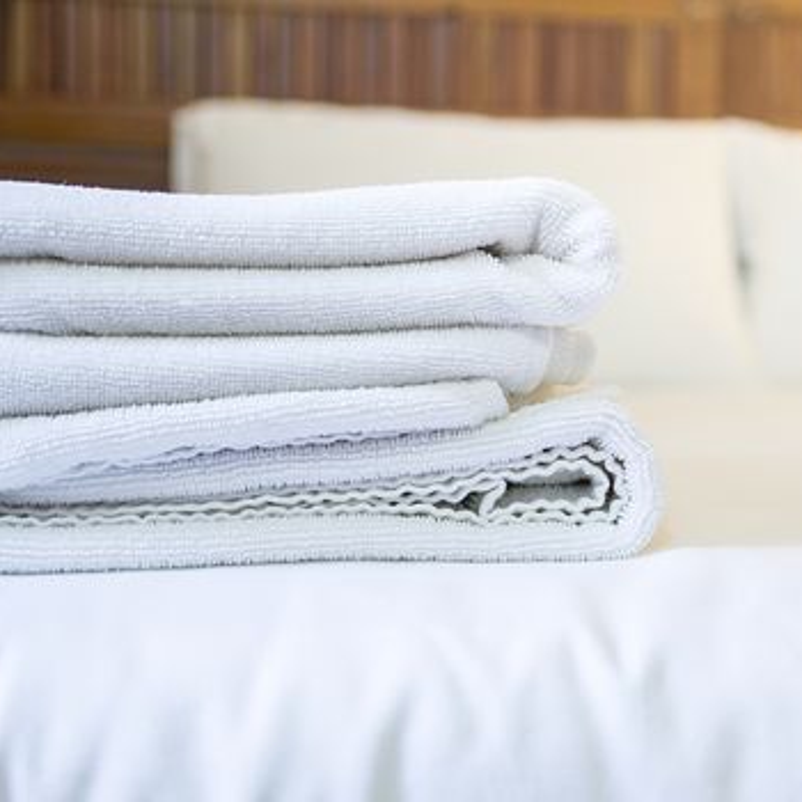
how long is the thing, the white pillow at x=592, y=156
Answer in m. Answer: 0.68
